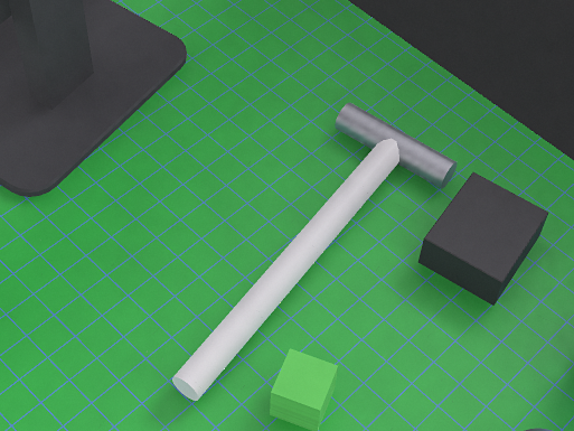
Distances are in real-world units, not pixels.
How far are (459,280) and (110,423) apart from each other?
0.29 metres

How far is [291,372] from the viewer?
784 millimetres

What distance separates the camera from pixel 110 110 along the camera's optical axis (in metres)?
0.95

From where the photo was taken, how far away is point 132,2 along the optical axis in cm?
104.7

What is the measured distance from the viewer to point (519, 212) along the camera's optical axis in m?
0.87

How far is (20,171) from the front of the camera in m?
0.91

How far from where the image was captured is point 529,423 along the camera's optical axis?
808 mm

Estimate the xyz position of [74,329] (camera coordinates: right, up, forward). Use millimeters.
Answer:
(-163, -88, 840)

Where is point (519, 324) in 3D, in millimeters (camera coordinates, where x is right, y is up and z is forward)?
(185, -86, 856)

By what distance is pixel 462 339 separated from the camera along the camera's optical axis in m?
0.85

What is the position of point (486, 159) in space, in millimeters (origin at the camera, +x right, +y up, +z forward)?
(177, 50, 951)

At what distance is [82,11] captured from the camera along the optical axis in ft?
3.00

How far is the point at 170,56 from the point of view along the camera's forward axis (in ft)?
3.26
